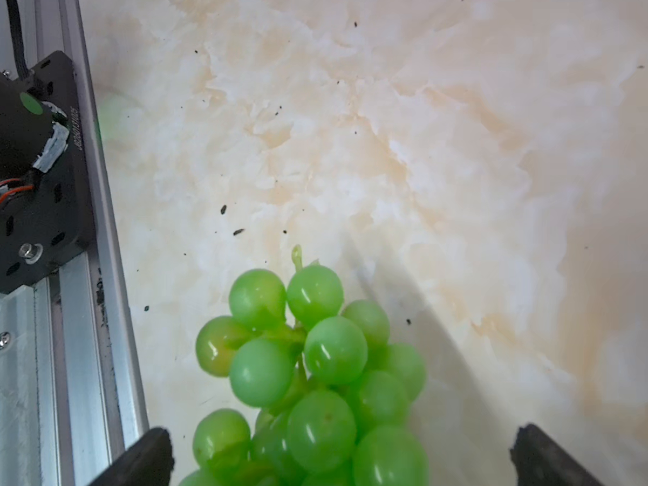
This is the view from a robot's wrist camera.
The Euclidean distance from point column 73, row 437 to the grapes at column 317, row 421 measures 16.9 centimeters.
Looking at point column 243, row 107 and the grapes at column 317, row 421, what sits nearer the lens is the grapes at column 317, row 421.
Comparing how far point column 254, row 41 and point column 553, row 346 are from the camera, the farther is point column 254, row 41.
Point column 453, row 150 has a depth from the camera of 17.5 centimeters.
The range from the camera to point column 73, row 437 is 19.0 centimeters.
